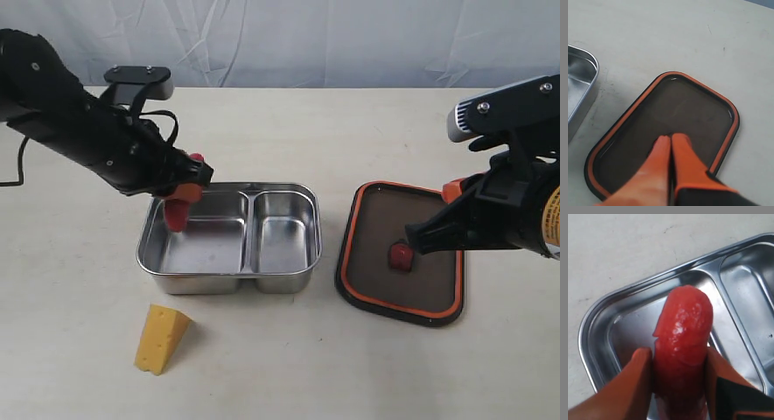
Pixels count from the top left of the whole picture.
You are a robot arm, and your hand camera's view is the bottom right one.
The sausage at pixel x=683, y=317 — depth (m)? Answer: 0.092m.
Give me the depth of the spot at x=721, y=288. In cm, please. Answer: 19.2cm.
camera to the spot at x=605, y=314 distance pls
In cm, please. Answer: 18.0cm.
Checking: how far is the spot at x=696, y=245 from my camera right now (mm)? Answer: 244mm.
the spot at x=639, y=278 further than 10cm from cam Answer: Yes.
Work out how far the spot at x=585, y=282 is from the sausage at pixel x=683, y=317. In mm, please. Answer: 160mm.
